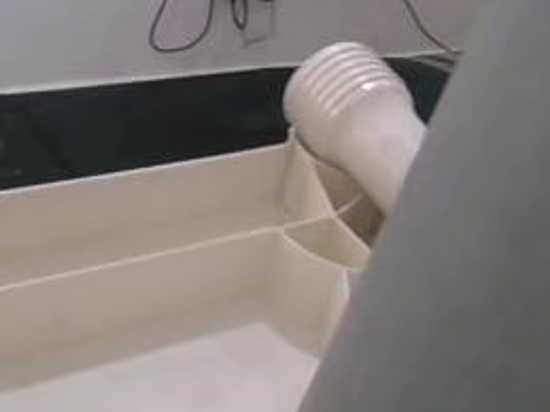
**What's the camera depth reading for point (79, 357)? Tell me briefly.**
The depth at point (79, 357) is 28.3 cm.

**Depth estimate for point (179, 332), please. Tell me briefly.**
The range from the camera to point (179, 332) is 30.6 cm.

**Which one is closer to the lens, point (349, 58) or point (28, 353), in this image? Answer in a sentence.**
The nearer to the camera, of point (349, 58) and point (28, 353), is point (28, 353).

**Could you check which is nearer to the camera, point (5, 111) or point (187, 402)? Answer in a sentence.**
Comparing point (5, 111) with point (187, 402), the nearer to the camera is point (187, 402).

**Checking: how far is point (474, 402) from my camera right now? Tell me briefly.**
The z-distance from the camera to point (474, 402) is 5.8 cm.

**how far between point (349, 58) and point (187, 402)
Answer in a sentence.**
Measured point to point, point (349, 58) and point (187, 402) are 16.2 cm apart.

